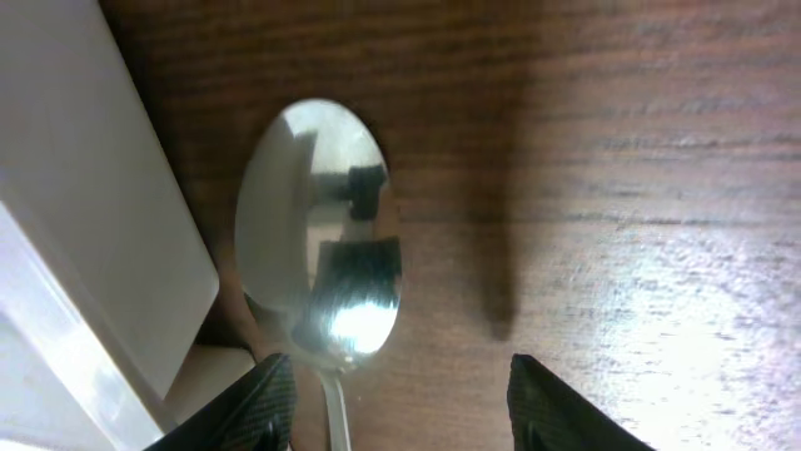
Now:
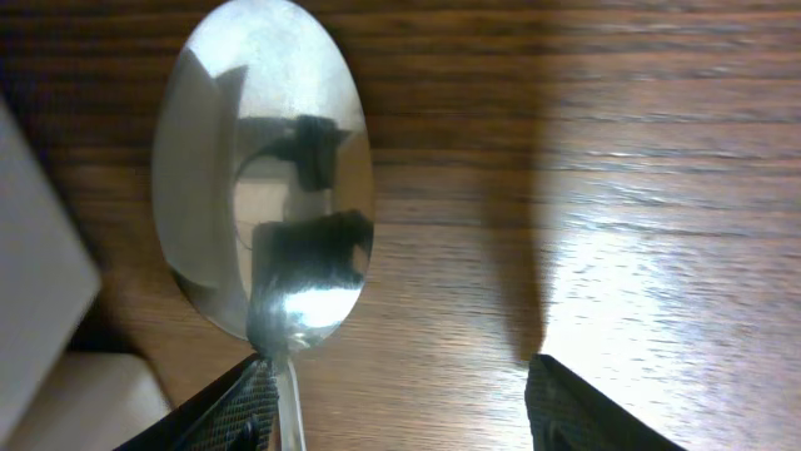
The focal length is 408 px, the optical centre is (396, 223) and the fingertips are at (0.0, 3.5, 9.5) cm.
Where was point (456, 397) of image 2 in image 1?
[458, 384]
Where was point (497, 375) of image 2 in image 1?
[492, 363]
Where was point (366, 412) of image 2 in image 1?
[386, 399]
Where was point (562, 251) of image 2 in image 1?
[543, 243]
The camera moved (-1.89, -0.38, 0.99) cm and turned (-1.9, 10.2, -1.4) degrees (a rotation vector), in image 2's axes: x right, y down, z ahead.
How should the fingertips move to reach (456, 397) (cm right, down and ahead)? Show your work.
Same point in image 1: (458, 384)
Lens distortion: small
With the camera's turn undone = (458, 384) rotated by (1.9, -10.2, 1.4) degrees = (381, 368)
Disparity in x = 381 − 456 = -75 px
Pixels from centre = 381 − 396 = -15 px
Depth = (focal length × move right − pixels from centre × move ahead) ÷ disparity = (408 × (-1.89) − (-15) × 0.99) ÷ (-75) = (-771.12 − (-14.85)) ÷ (-75) = -756.27 ÷ (-75) = 10.1 cm
Right of the camera = (x − centre x) × depth ÷ focal length = (456 − 396) × 10.1 ÷ 408 = 1.5 cm
Down from the camera = (y − centre y) × depth ÷ focal length = (397 − 223) × 10.1 ÷ 408 = 4.3 cm
Offset = (right, down, depth) − fingertips = (1.5, 4.3, 10.1) − (0.0, 3.5, 9.5) = (1.5, 0.8, 0.6) cm
Between the fingers? maybe
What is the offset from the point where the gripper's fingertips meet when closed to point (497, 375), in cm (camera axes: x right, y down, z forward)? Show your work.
Same point in image 1: (492, 363)
Lens distortion: small
With the camera's turn undone = (492, 363) rotated by (1.9, -10.2, 1.4) degrees = (414, 346)
Disparity in x = 414 − 497 = -83 px
Pixels from centre = 414 − 396 = 18 px
Depth = (focal length × move right − pixels from centre × move ahead) ÷ disparity = (408 × (-1.89) − 18 × 0.99) ÷ (-83) = (-771.12 − 17.82) ÷ (-83) = -788.94 ÷ (-83) = 9.5 cm
Right of the camera = (x − centre x) × depth ÷ focal length = (497 − 396) × 9.5 ÷ 408 = 2.4 cm
Down from the camera = (y − centre y) × depth ÷ focal length = (375 − 223) × 9.5 ÷ 408 = 3.5 cm
Offset = (right, down, depth) − fingertips = (2.4, 3.5, 9.5) − (0.0, 3.5, 9.5) = (2.4, 0.0, 0.0) cm
Between the fingers? maybe
